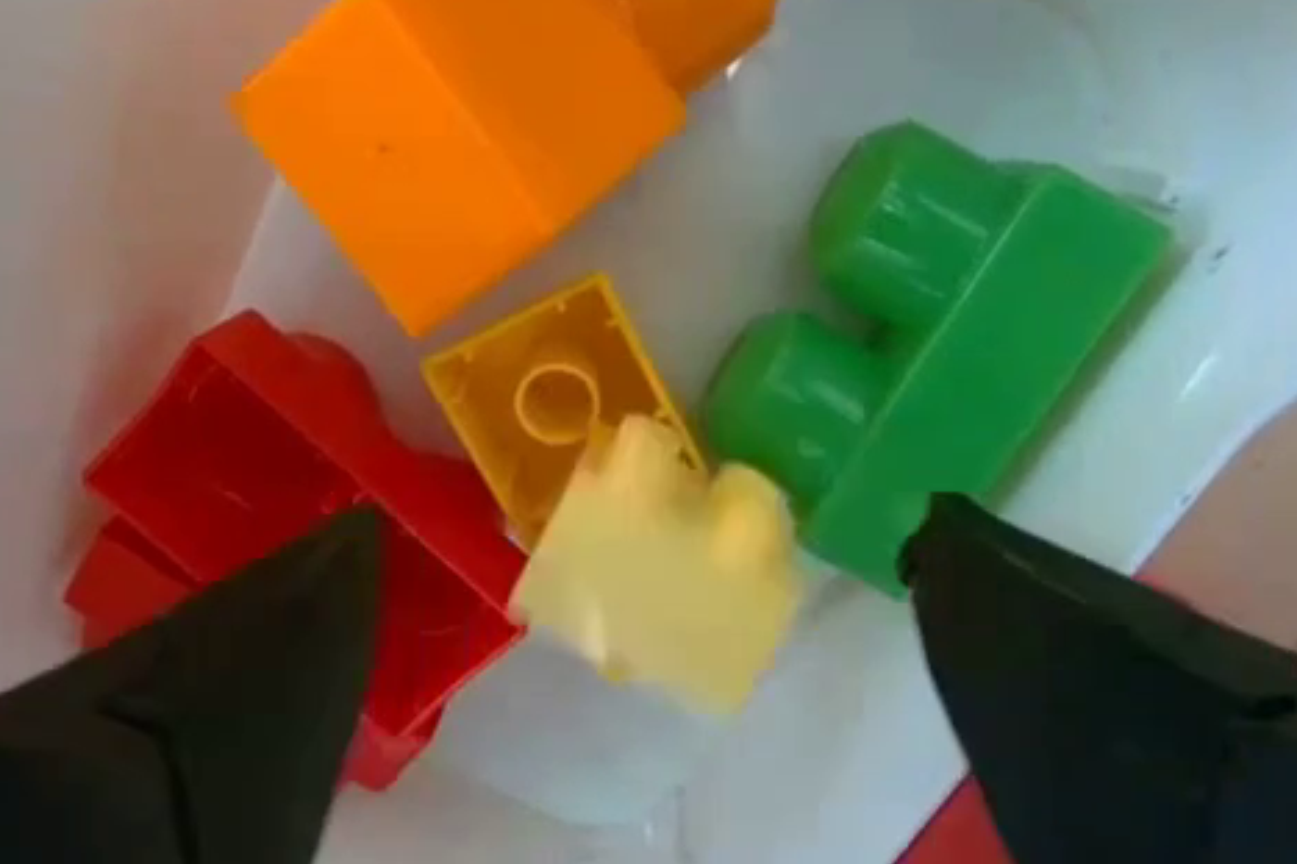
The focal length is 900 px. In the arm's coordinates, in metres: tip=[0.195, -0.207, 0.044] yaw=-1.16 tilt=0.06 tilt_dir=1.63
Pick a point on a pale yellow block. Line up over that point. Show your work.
Pale yellow block: pixel (656, 562)
Going straight down, the gripper lands at: (643, 534)
Error right in the image ≈ 0.001 m
Error up in the image ≈ -0.002 m
Image right, in the arm's axes = (cos(yaw), sin(yaw)) = (cos(-1.16), sin(-1.16)) = (0.399, -0.917)
Image up, in the arm's axes = (-sin(yaw), cos(yaw)) = (0.917, 0.399)
Move = error right · image right + error up · image up = 0.001 · (0.399, -0.917) + (-0.002) · (0.917, 0.399) = (-0.001, -0.002) m
Target = tip + move = (0.195, -0.207) + (-0.001, -0.002) = (0.194, -0.209) m
Distance to move = √((-0.001)² + (-0.002)²) = 0.002 m
Lined up before moving (within 0.02 m)? 0.002 < 0.02, so yes
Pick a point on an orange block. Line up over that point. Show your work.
Orange block: pixel (484, 95)
Going straight down, the gripper lands at: (643, 534)
Error right in the image ≈ -0.016 m
Error up in the image ≈ 0.051 m
Image right, in the arm's axes = (cos(yaw), sin(yaw)) = (cos(-1.16), sin(-1.16)) = (0.399, -0.917)
Image up, in the arm's axes = (-sin(yaw), cos(yaw)) = (0.917, 0.399)
Move = error right · image right + error up · image up = -0.016 · (0.399, -0.917) + 0.051 · (0.917, 0.399) = (0.040, 0.035) m
Target = tip + move = (0.195, -0.207) + (0.040, 0.035) = (0.235, -0.172) m
Distance to move = √(0.040² + 0.035²) = 0.053 m
Lined up before moving (within 0.02 m)? 0.053 ≥ 0.02, so no
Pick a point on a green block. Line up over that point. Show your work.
Green block: pixel (942, 345)
Going straight down, the gripper lands at: (643, 534)
Error right in the image ≈ 0.042 m
Error up in the image ≈ 0.018 m
Image right, in the arm's axes = (cos(yaw), sin(yaw)) = (cos(-1.16), sin(-1.16)) = (0.399, -0.917)
Image up, in the arm's axes = (-sin(yaw), cos(yaw)) = (0.917, 0.399)
Move = error right · image right + error up · image up = 0.042 · (0.399, -0.917) + 0.018 · (0.917, 0.399) = (0.033, -0.031) m
Target = tip + move = (0.195, -0.207) + (0.033, -0.031) = (0.228, -0.238) m
Distance to move = √(0.033² + (-0.031)²) = 0.045 m
Lined up before moving (within 0.02 m)? 0.045 ≥ 0.02, so no
